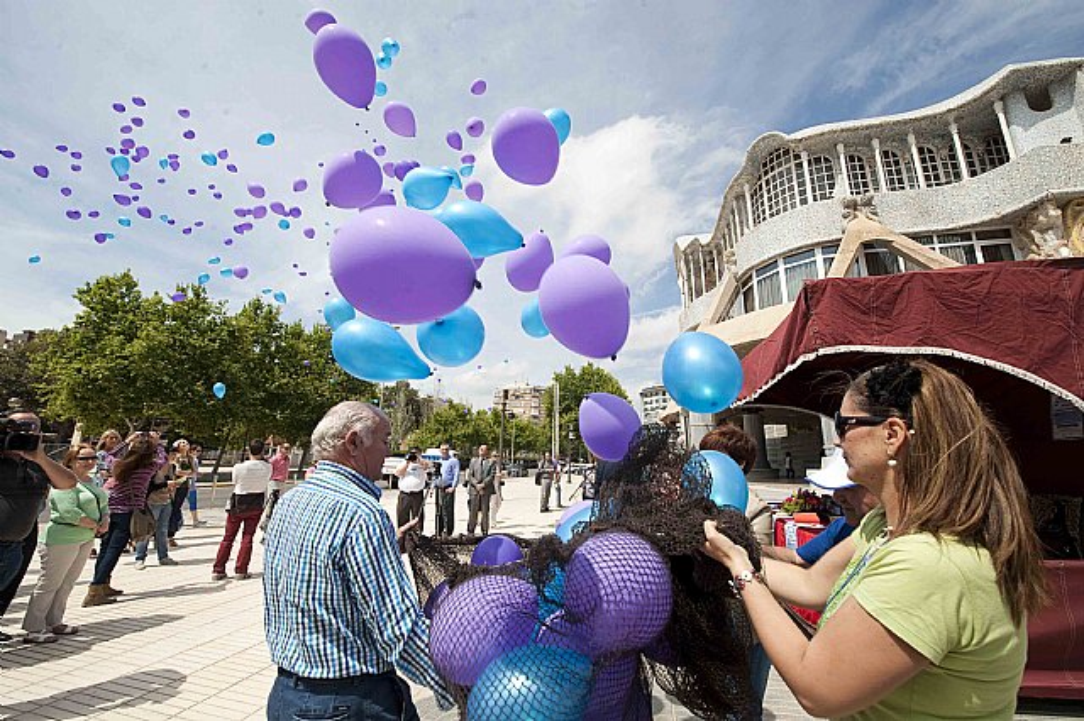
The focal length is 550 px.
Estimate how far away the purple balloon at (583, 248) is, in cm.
351.0
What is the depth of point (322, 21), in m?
4.17
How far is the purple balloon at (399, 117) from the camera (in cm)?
459.8
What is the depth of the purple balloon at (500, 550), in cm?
225.8
